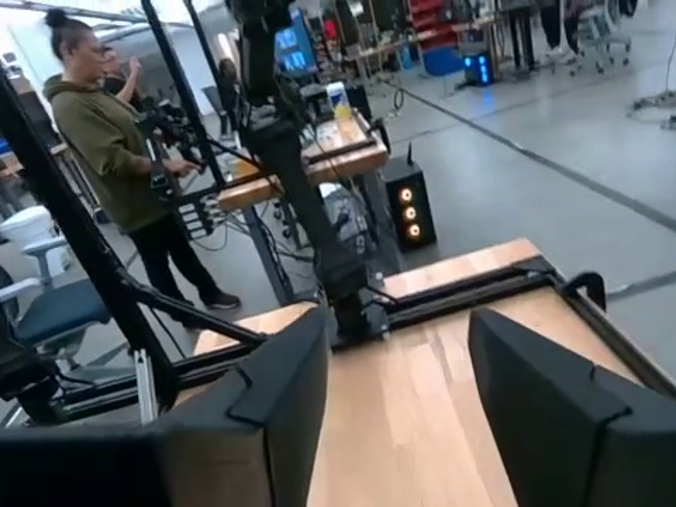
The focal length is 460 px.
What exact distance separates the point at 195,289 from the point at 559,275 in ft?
8.05

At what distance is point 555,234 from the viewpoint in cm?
252.6

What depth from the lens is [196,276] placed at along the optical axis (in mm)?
2643

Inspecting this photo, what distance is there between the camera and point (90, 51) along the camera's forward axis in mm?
2133

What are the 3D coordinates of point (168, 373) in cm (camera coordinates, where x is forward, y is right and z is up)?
(84.4, -30.6, -21.8)

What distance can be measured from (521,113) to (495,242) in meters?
2.78

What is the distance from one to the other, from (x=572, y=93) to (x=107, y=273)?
208.34 inches

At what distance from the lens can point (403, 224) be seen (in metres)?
2.71

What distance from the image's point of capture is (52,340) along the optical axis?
2.06m

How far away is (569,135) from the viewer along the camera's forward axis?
3.79 m

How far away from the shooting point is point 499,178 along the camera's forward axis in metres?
3.45

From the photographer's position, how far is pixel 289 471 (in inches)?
2.81

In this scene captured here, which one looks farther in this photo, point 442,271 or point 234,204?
point 234,204

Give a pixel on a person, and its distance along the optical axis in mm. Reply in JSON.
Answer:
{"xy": [110, 134], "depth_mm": 2003}

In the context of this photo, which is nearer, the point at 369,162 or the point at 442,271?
the point at 442,271

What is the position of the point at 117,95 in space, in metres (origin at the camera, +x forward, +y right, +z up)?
(2.195, -1.036, 0.747)

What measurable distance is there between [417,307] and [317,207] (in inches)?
10.44

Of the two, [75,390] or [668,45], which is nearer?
[75,390]
